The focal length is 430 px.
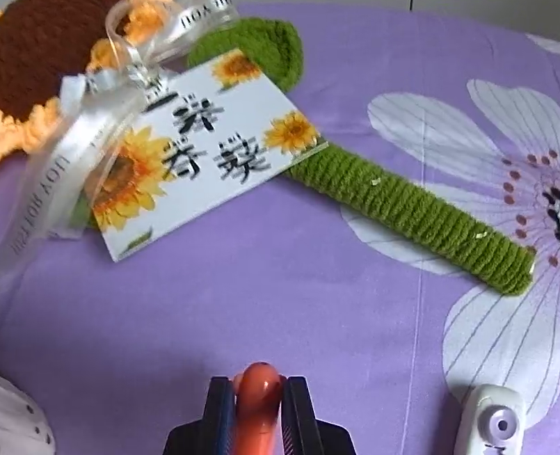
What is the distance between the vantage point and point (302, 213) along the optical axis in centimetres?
20.7

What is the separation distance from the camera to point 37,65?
22.0 centimetres

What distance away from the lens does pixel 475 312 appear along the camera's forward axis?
0.171 metres

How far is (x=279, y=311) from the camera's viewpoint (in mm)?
178

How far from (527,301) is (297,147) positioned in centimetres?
12.7

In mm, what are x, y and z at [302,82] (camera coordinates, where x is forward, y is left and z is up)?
(267, -15, 94)

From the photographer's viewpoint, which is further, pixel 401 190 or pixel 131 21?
pixel 131 21

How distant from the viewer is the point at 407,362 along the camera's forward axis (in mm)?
161

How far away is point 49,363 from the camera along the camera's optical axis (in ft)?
0.553

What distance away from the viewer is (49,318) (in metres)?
0.182

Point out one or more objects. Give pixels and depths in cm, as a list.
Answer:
- purple tablecloth (399, 305): 17.6 cm

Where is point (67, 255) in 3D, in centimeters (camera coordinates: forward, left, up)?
(20.3, 11.0, -1.3)

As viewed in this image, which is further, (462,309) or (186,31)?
(186,31)

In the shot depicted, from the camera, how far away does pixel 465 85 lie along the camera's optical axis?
262 millimetres

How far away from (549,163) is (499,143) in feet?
0.111

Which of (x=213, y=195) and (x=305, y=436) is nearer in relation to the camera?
(x=305, y=436)

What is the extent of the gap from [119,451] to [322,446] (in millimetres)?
103

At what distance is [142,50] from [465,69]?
21.6 cm
